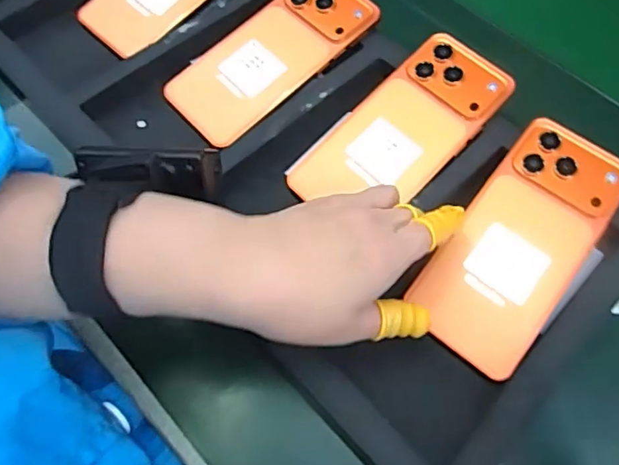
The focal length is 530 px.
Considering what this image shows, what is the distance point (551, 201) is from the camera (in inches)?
12.58

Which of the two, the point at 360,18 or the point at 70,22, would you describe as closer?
the point at 360,18

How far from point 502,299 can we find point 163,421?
20.6 cm

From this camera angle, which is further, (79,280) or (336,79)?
(336,79)

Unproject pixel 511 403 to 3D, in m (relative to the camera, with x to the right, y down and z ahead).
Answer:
(0.112, 0.094, 0.288)

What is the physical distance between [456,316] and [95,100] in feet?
0.960

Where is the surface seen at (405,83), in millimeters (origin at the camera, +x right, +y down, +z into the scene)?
(70, -108, 370)

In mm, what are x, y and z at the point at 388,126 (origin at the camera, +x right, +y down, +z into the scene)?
(55, -74, 361)

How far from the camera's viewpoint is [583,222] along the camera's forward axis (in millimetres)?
309

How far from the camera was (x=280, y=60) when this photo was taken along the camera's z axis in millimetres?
398

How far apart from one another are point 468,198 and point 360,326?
126mm

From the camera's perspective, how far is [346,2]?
0.402 metres

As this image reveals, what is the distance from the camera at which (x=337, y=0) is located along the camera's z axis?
0.405 meters

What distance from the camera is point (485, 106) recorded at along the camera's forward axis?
1.144ft

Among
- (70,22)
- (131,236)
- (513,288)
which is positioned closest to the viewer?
(131,236)

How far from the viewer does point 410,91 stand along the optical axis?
0.368 metres

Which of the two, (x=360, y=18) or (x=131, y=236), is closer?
(x=131, y=236)

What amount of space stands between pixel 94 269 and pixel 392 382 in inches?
6.72

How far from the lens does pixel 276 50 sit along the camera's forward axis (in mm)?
402

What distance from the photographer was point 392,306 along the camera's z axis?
0.912ft

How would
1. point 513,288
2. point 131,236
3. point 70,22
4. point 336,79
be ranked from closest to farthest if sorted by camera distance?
point 131,236 → point 513,288 → point 336,79 → point 70,22

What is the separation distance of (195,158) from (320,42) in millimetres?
159
